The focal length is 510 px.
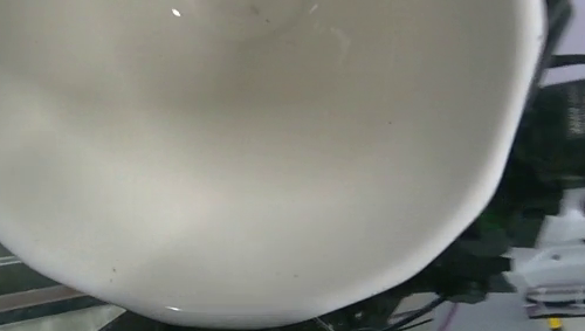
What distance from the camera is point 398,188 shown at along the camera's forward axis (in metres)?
0.101

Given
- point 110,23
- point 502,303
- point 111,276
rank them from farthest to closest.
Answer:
point 502,303
point 110,23
point 111,276

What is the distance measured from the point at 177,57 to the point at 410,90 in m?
0.053

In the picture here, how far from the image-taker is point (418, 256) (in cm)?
9.1

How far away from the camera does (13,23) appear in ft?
0.314

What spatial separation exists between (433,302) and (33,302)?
42.5 centimetres

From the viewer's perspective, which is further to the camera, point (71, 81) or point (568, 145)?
point (568, 145)

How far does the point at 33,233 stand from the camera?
0.085 m

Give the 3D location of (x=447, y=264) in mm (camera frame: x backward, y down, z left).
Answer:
(-507, 99, -153)

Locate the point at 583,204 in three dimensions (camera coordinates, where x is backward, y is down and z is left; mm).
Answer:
(-350, 26, -193)

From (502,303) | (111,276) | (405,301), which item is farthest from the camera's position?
(502,303)

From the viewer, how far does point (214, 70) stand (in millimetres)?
121

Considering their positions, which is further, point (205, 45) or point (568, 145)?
point (568, 145)

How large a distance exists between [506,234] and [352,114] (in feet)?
0.922

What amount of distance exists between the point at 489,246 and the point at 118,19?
1.058ft

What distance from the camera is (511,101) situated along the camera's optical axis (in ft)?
0.309

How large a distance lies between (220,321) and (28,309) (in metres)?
0.294

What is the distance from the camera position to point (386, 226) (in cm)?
9.8

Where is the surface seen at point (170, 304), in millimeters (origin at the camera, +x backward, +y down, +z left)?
(-88, 25, 22)

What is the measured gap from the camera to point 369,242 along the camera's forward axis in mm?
96

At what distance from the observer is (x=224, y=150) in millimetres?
113

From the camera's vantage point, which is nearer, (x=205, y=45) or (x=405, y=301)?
(x=205, y=45)

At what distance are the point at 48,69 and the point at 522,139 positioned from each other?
0.877 ft
